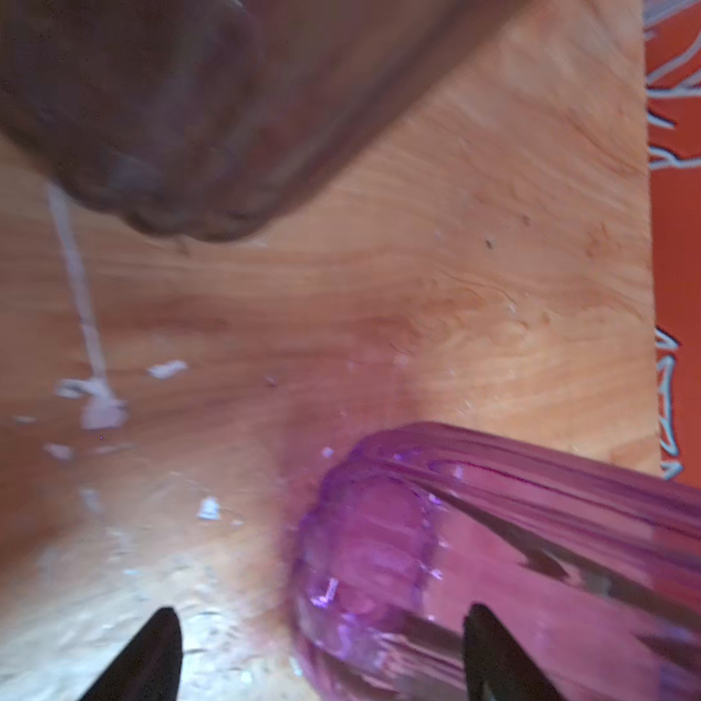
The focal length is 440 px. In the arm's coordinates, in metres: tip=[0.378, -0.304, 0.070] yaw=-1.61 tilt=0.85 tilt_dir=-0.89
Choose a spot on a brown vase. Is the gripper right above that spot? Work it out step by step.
Brown vase: pixel (193, 112)
Going straight down, the gripper lands at: (198, 561)
Error right in the picture ≈ -0.031 m
Error up in the picture ≈ 0.094 m
Picture right, in the arm's axes = (cos(yaw), sin(yaw)) = (cos(-1.61), sin(-1.61)) = (-0.039, -0.999)
Picture up, in the arm's axes = (-sin(yaw), cos(yaw)) = (0.999, -0.039)
Move = error right × picture right + error up × picture up = -0.031 × (-0.039, -0.999) + 0.094 × (0.999, -0.039) = (0.095, 0.027) m
New position = tip + move = (0.378, -0.304) + (0.095, 0.027) = (0.473, -0.277) m
Distance to move = √(0.095² + 0.027²) = 0.099 m
Lined up (within 0.02 m)? 0.099 ≥ 0.02, so no
